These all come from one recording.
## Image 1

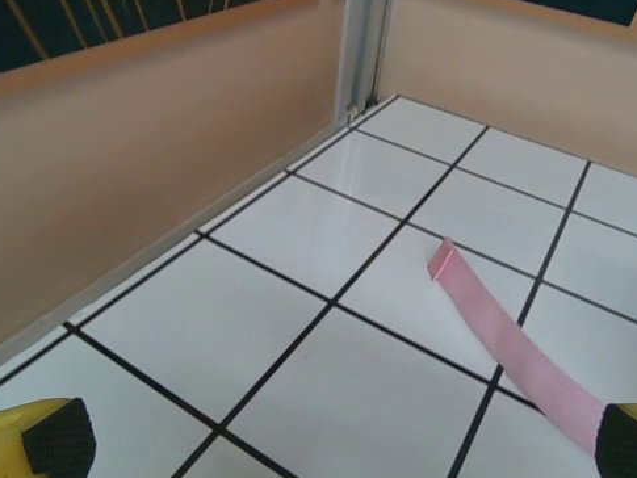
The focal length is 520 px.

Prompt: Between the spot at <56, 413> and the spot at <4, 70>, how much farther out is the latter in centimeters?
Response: 16.9

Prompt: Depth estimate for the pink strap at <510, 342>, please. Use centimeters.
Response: 29.2

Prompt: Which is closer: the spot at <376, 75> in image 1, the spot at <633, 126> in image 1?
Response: spot at <633, 126> in image 1

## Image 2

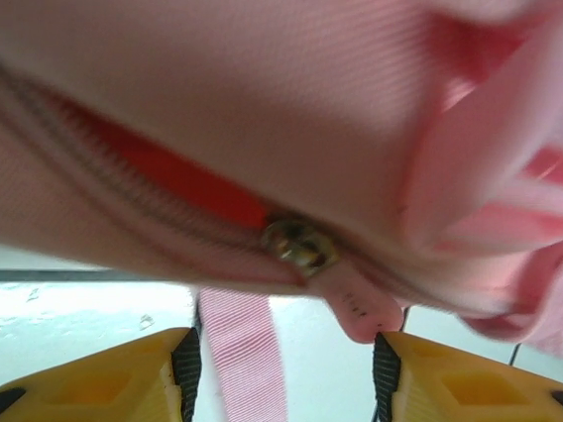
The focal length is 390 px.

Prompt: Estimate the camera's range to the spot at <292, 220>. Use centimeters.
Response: 9.7

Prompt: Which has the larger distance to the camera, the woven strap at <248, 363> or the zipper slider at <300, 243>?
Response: woven strap

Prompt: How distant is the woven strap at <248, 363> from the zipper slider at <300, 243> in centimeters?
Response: 8.2

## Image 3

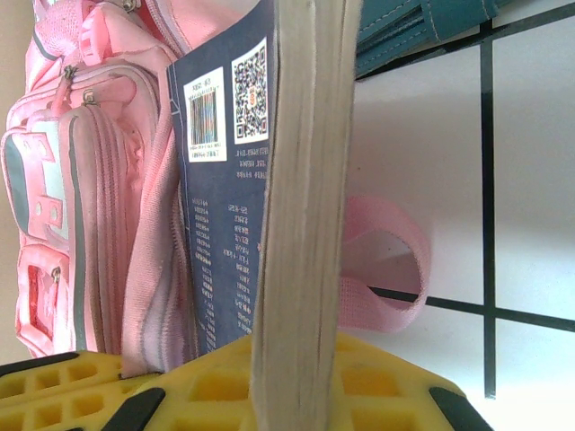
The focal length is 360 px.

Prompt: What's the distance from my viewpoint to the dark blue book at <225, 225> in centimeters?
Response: 12.0

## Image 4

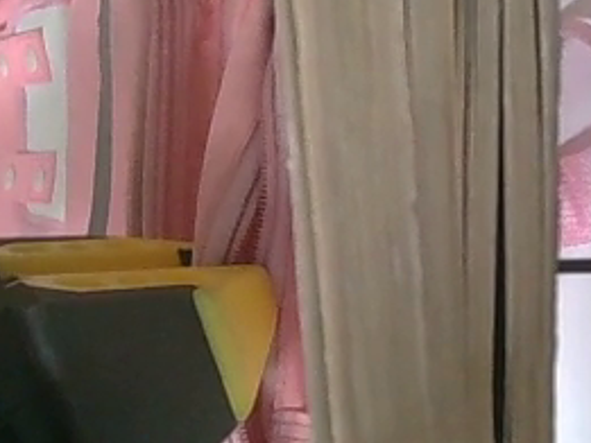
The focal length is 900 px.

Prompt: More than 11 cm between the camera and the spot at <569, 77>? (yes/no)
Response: yes

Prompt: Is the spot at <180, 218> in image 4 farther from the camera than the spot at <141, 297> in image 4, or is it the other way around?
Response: spot at <180, 218> in image 4

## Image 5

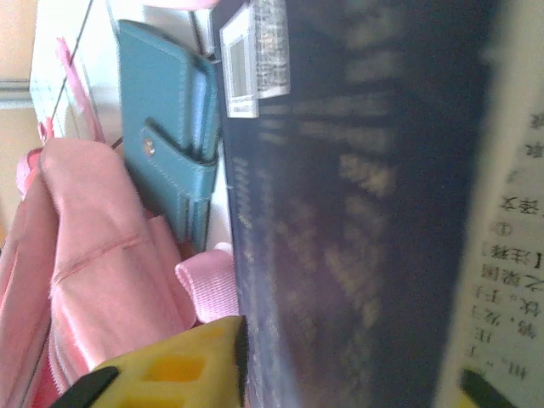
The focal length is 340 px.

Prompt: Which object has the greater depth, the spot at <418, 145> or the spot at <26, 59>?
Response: spot at <26, 59>

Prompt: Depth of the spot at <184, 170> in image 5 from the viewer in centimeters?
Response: 16.1

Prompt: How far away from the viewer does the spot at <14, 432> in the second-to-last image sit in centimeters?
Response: 18.6

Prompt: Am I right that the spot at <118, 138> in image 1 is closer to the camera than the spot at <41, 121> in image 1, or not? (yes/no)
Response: no

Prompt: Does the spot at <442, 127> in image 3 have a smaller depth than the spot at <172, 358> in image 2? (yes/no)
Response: no

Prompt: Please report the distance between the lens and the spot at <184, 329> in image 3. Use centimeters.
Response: 15.4

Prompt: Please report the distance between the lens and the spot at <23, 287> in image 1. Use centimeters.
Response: 30.1

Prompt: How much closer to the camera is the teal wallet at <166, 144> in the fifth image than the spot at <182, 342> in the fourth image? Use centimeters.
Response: 4.0

